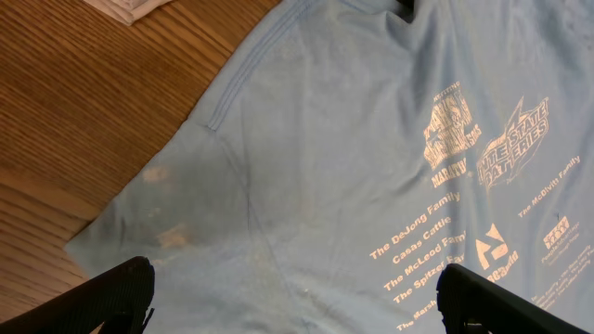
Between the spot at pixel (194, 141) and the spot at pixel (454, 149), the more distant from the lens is the spot at pixel (454, 149).
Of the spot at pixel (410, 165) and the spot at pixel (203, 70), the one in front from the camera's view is the spot at pixel (203, 70).
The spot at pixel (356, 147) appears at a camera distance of 11 inches.
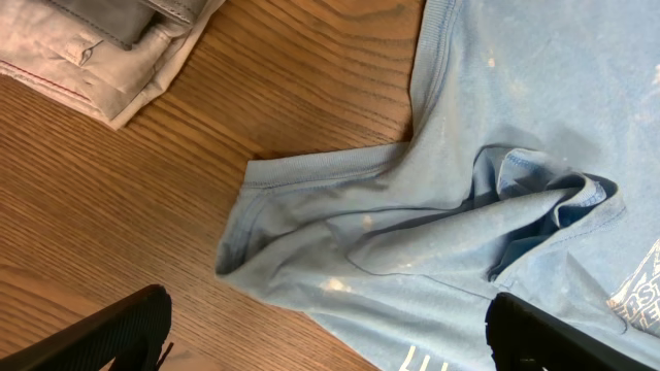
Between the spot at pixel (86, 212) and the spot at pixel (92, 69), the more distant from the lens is the spot at pixel (86, 212).
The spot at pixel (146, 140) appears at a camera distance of 9 inches.
